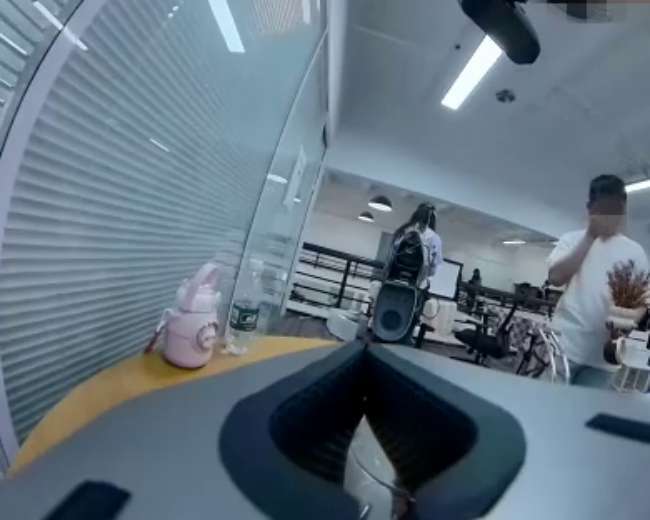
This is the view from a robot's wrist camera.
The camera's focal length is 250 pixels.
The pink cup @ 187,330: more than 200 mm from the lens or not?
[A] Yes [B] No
[A] Yes
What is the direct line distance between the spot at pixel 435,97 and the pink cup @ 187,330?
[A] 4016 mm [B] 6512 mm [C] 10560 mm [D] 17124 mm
[A] 4016 mm
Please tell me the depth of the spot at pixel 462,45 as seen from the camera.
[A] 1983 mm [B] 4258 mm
[A] 1983 mm
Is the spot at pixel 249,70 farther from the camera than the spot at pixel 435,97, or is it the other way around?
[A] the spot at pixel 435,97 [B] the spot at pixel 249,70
[A] the spot at pixel 435,97
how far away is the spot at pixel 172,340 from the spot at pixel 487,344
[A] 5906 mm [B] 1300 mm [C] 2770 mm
[C] 2770 mm
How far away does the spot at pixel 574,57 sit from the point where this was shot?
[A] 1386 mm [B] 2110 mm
[A] 1386 mm
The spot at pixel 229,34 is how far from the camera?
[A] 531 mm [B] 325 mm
[A] 531 mm
